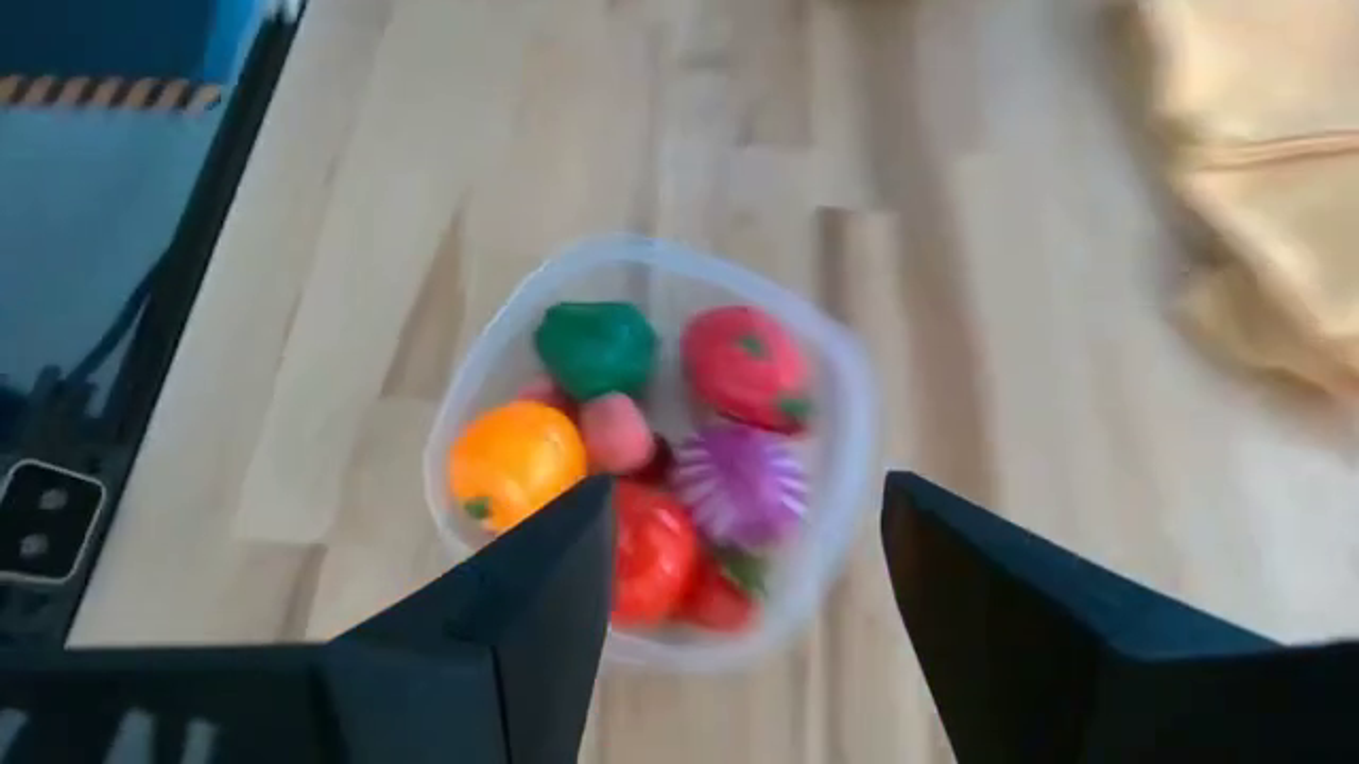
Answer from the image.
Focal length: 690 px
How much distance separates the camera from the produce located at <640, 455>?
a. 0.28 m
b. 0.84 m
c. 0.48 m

a

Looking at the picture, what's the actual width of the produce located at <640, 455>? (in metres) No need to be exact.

0.03 m.

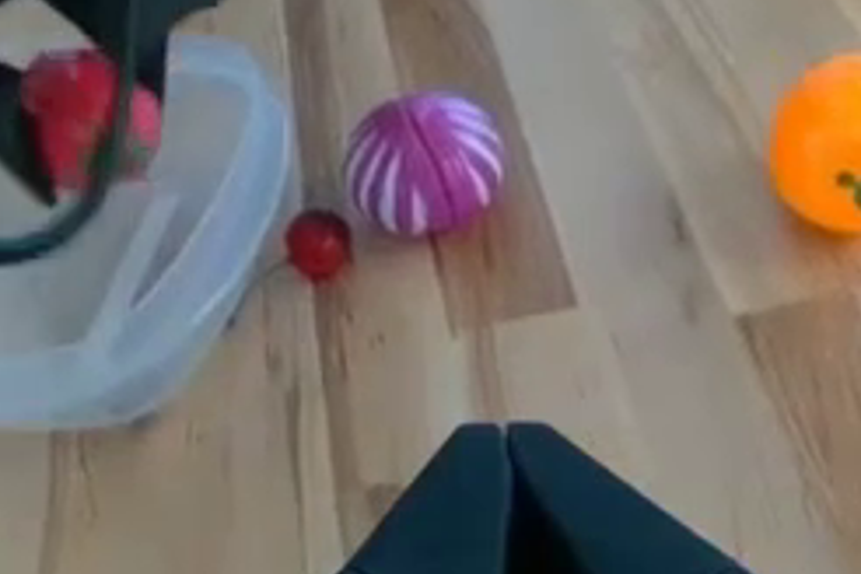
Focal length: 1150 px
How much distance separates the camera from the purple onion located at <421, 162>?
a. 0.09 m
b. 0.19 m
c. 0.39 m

c

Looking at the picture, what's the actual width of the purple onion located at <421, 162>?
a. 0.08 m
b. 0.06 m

b

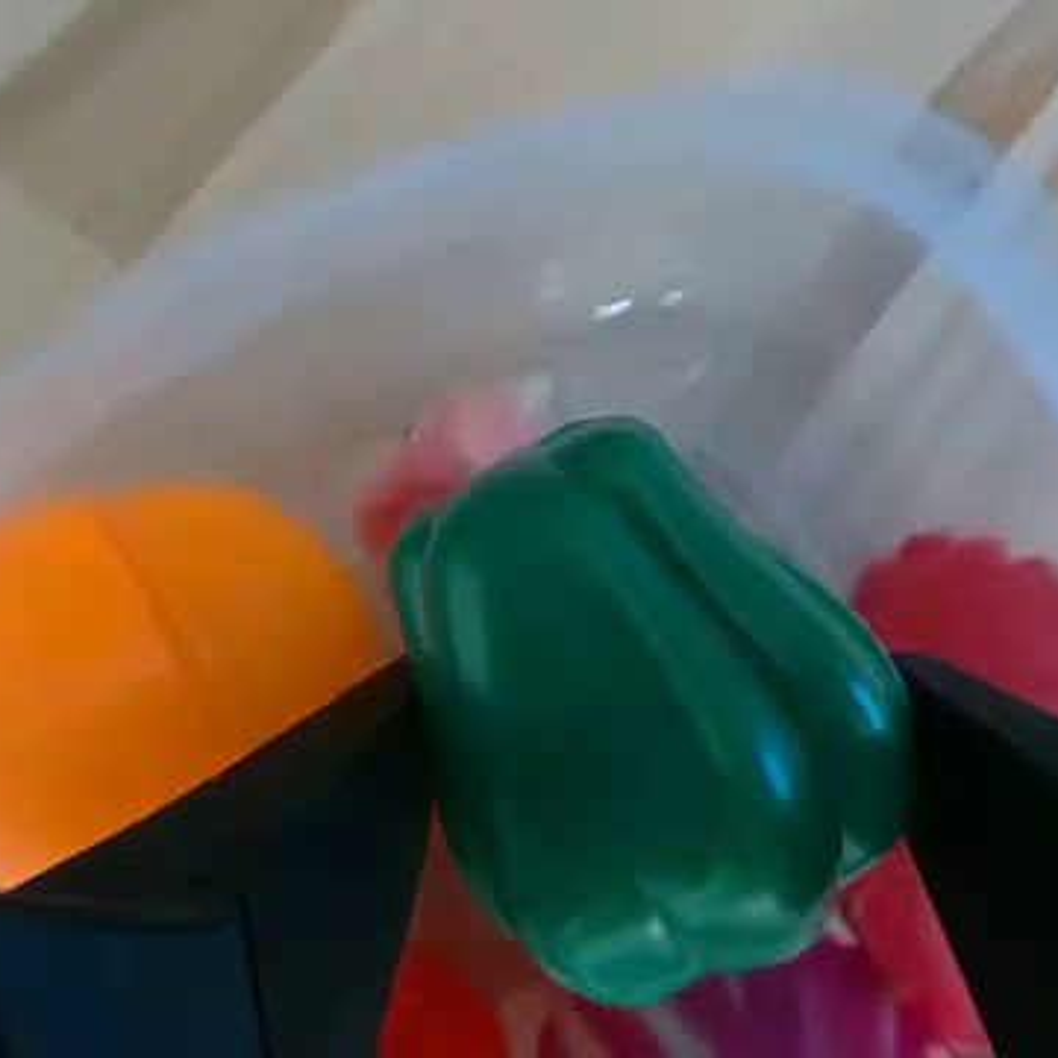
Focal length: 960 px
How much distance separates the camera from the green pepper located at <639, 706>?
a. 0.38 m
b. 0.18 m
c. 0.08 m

c

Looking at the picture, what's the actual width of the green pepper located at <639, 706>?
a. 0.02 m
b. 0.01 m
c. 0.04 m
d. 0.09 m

c

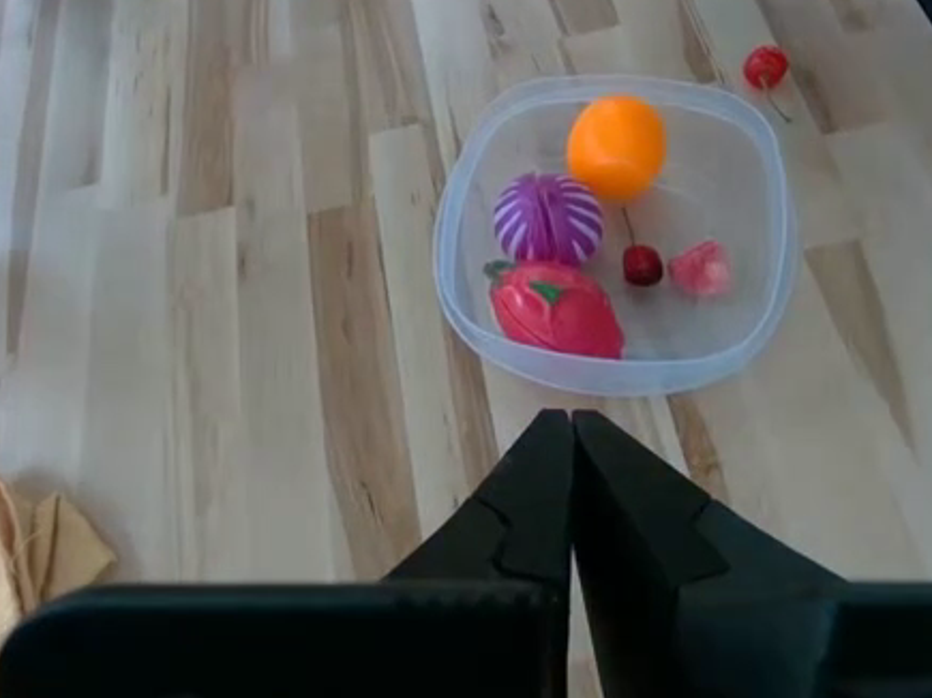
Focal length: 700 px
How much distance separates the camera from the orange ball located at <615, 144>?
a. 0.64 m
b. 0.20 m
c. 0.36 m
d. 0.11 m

c

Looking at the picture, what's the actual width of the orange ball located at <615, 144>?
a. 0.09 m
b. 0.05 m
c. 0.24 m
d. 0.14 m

b

